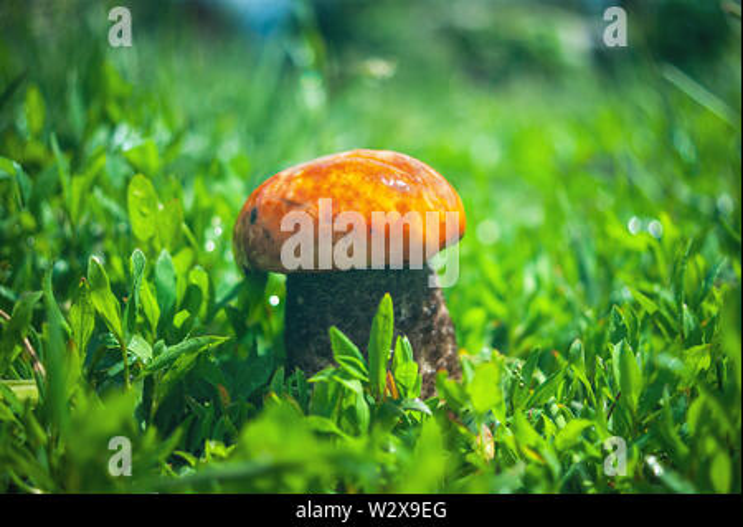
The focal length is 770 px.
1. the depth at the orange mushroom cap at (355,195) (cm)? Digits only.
23.6
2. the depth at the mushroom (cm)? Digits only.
23.8
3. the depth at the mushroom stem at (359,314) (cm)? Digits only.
26.0
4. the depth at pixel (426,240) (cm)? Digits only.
24.1
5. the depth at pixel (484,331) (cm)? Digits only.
33.0
